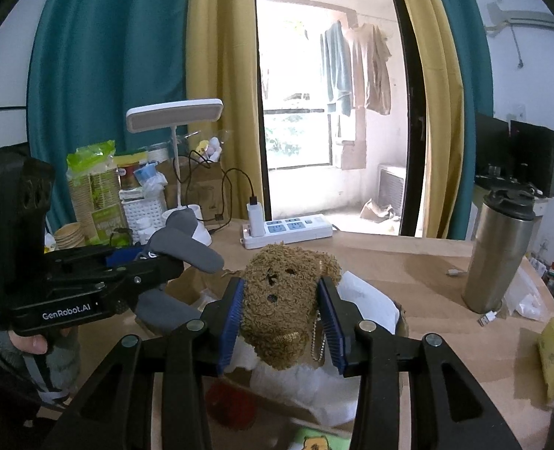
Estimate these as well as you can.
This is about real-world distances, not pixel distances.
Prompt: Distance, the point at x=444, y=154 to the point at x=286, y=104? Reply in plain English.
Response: The distance separating the point at x=444, y=154 and the point at x=286, y=104 is roughly 5.9 feet.

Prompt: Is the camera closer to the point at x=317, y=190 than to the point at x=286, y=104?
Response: No

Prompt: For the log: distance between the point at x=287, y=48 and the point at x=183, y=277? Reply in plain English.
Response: A straight line from the point at x=287, y=48 to the point at x=183, y=277 would be 6.6 feet long.

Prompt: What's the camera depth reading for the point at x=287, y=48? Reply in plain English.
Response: The camera sees the point at x=287, y=48 at a depth of 5.0 feet.

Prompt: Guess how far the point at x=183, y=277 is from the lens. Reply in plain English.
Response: The photo places the point at x=183, y=277 at a depth of 0.9 feet.

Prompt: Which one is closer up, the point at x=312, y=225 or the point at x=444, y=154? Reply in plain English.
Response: Comparing how far the point at x=312, y=225 and the point at x=444, y=154 are from the camera, the nearer is the point at x=312, y=225.

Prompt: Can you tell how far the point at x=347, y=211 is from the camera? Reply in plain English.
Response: The point at x=347, y=211 is at a depth of 8.3 feet.

